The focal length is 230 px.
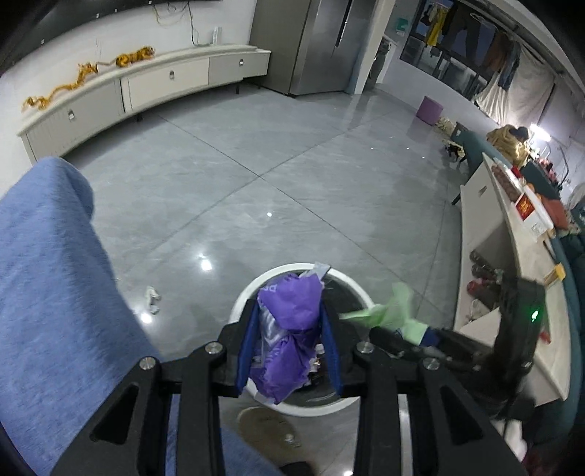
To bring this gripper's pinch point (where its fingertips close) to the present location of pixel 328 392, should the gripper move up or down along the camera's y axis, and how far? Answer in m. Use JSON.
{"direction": "down", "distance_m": 0.208}

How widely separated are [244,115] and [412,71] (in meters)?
3.139

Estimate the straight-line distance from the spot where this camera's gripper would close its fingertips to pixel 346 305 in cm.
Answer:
30.0

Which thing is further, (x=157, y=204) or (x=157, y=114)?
(x=157, y=114)

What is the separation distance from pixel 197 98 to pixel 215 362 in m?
1.814

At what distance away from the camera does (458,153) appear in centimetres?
174.8

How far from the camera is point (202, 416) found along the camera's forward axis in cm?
4.3

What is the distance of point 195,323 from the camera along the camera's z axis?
1.740 ft

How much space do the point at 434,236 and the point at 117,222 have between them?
136.3cm

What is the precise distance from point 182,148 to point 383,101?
2.670 meters

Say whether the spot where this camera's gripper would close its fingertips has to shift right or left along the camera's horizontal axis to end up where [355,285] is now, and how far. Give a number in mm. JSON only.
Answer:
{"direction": "right", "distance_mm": 117}

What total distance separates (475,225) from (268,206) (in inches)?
35.16

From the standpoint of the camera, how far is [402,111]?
89.34 inches

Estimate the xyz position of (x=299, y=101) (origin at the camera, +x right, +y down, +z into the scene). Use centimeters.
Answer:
(8.6, -115.9, 153.2)

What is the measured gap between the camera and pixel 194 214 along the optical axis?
72.7 cm

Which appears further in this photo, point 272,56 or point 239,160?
point 272,56

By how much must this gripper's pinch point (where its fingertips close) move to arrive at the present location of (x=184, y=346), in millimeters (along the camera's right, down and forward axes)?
(-266, 219, 358)

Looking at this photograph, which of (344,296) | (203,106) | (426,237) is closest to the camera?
(344,296)

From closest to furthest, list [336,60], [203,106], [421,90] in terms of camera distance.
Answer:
[203,106]
[336,60]
[421,90]

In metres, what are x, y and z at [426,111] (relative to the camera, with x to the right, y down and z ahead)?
(1.888, -1.850, 2.232)

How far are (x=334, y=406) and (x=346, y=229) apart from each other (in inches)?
25.82

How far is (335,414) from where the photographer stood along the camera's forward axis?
1.496 ft

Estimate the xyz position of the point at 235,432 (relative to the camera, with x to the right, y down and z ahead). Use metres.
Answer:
(-0.126, 0.442, 0.385)

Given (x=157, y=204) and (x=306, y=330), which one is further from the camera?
(x=157, y=204)

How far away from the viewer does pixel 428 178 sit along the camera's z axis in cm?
127.1

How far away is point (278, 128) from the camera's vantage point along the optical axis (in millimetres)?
1184

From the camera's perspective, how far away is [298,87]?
4.769 feet
